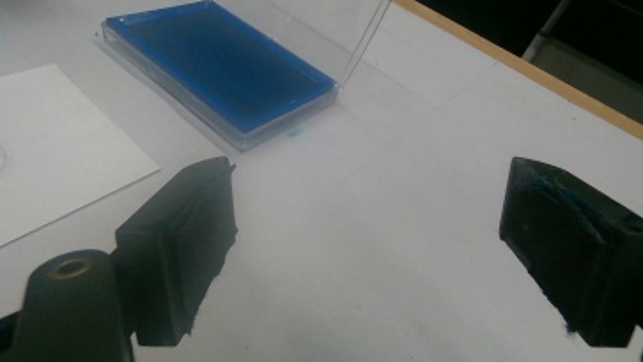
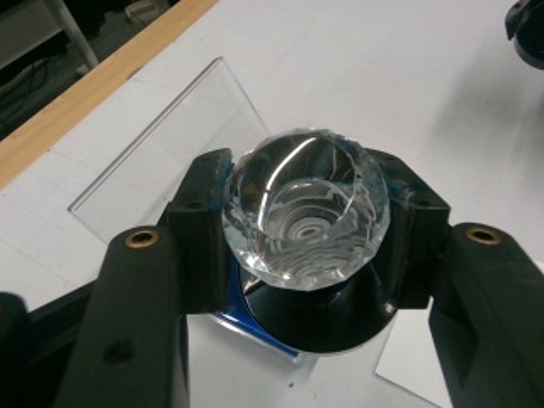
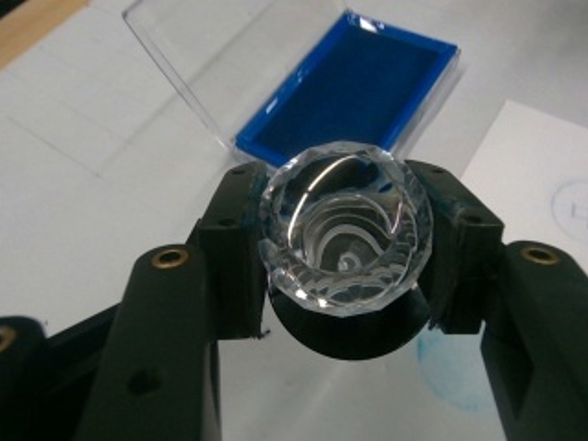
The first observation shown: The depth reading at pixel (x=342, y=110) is twenty-seven centimetres.
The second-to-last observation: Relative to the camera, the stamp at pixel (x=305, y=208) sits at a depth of ten centimetres.
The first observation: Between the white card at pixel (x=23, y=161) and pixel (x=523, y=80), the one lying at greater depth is pixel (x=523, y=80).
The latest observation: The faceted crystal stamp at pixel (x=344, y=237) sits ten centimetres from the camera.
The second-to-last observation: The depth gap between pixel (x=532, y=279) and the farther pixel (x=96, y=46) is one hundred seventy-six centimetres.
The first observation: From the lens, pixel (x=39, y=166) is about eighteen centimetres away.
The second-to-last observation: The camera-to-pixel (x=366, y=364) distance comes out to twenty centimetres.
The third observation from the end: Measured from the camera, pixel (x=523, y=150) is twenty-eight centimetres away.
